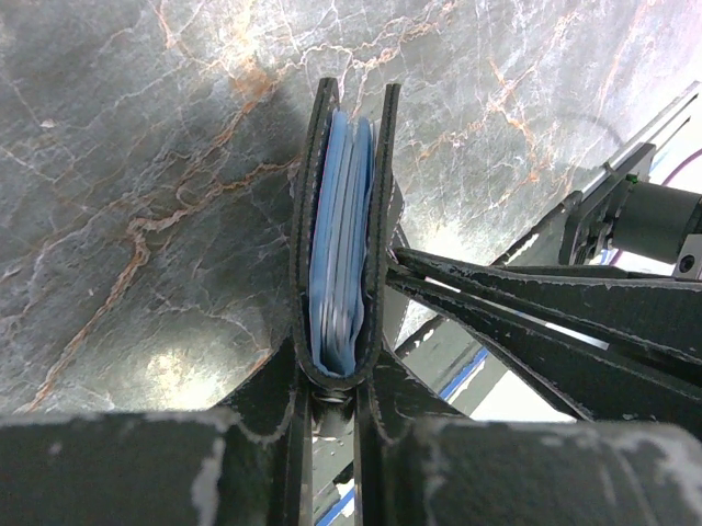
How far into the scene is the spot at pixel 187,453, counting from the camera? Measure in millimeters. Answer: Roughly 33 mm.
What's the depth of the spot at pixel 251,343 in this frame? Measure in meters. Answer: Roughly 0.151 m.
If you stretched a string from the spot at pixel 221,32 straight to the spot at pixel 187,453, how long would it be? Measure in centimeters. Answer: Roughly 10.1 cm.
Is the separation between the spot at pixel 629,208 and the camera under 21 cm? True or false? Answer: False.
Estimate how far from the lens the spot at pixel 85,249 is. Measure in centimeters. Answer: Roughly 10.1 cm.
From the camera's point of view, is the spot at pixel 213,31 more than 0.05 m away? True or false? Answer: True.
